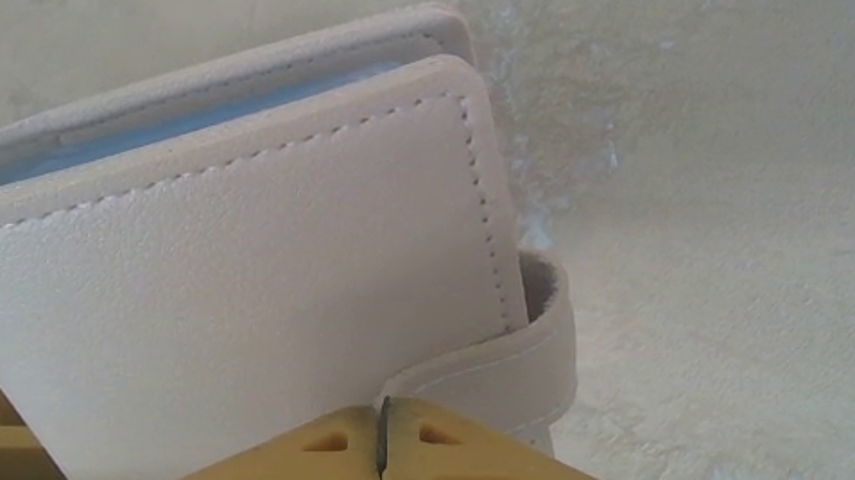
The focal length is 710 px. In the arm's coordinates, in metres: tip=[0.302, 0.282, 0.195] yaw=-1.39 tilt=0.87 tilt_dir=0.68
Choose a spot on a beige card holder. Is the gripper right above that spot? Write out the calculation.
Beige card holder: pixel (224, 260)
Going straight down, the gripper lands at: (649, 403)
Error right in the image ≈ -0.010 m
Error up in the image ≈ 0.021 m
Image right, in the arm's axes = (cos(yaw), sin(yaw)) = (cos(-1.39), sin(-1.39)) = (0.180, -0.984)
Image up, in the arm's axes = (-sin(yaw), cos(yaw)) = (0.984, 0.180)
Move = error right × image right + error up × image up = -0.010 × (0.180, -0.984) + 0.021 × (0.984, 0.180) = (0.019, 0.014) m
Target = tip + move = (0.302, 0.282) + (0.019, 0.014) = (0.321, 0.296) m
Length of the move = √(0.019² + 0.014²) = 0.024 m
Lined up (within 0.02 m)? 0.024 ≥ 0.02, so no
